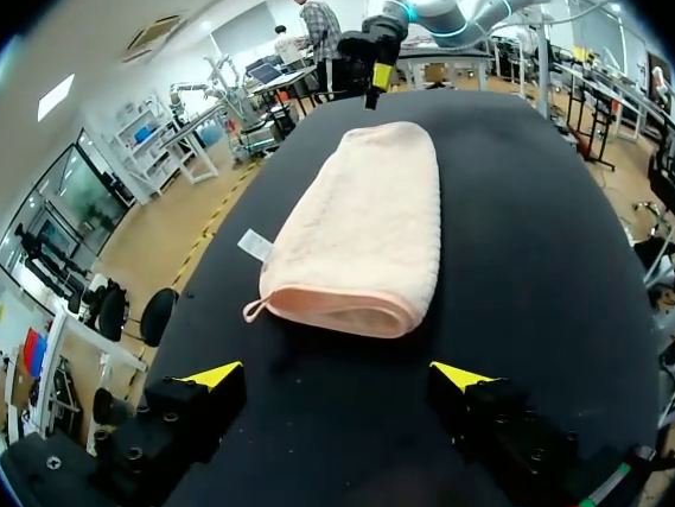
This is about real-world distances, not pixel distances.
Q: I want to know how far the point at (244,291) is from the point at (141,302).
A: around 84.4 in
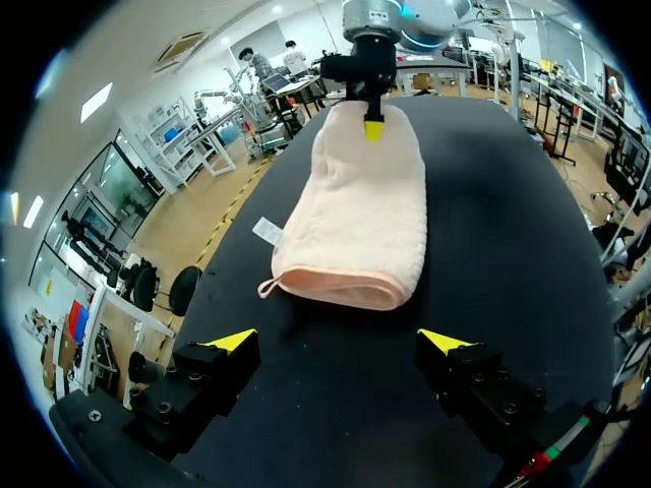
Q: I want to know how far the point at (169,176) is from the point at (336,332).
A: around 177.7 in
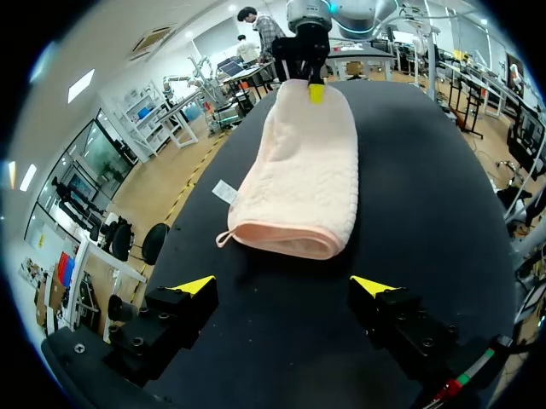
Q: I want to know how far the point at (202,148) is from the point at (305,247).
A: around 102.6 in
